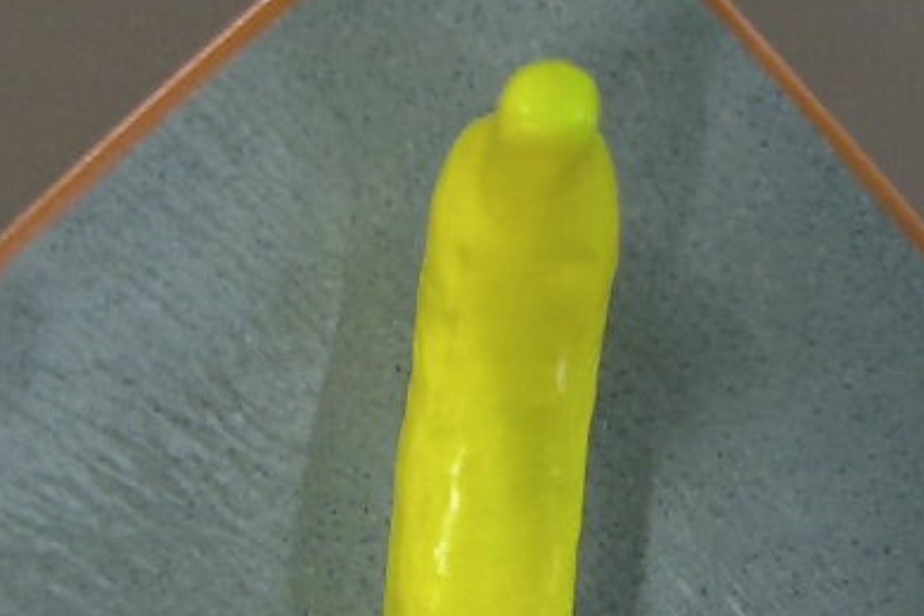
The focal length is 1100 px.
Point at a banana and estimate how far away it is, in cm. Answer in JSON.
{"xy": [520, 264], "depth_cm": 18.3}
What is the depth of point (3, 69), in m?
0.235
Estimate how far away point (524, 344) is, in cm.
19.0
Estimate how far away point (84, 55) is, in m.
0.238
